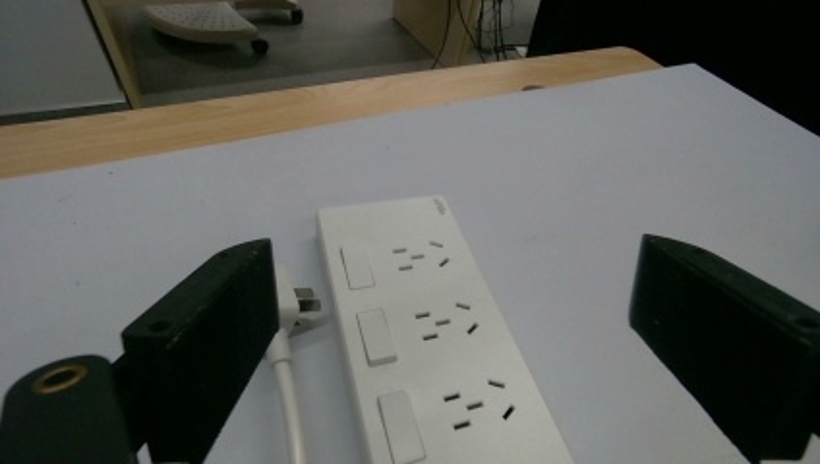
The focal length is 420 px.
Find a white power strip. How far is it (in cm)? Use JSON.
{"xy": [436, 329], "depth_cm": 21.4}
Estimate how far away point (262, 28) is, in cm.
182.0
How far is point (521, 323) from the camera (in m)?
0.253
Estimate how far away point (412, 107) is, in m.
0.432
